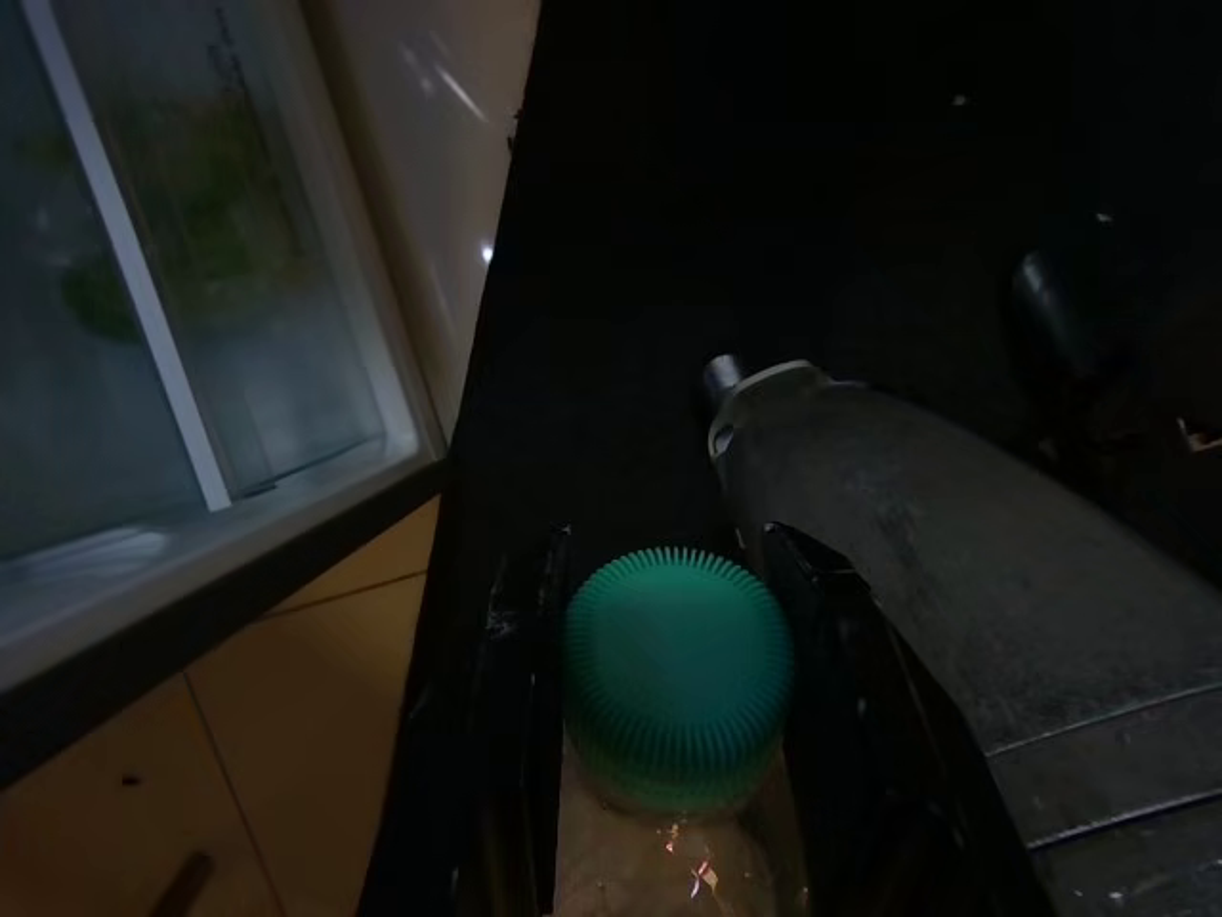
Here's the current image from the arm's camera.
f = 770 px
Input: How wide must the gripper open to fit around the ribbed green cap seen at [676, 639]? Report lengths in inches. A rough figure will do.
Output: 1
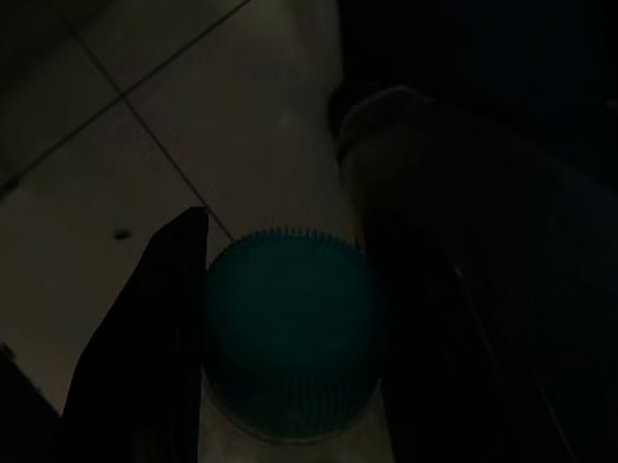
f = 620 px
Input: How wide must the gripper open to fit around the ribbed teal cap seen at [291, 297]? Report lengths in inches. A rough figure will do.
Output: 1
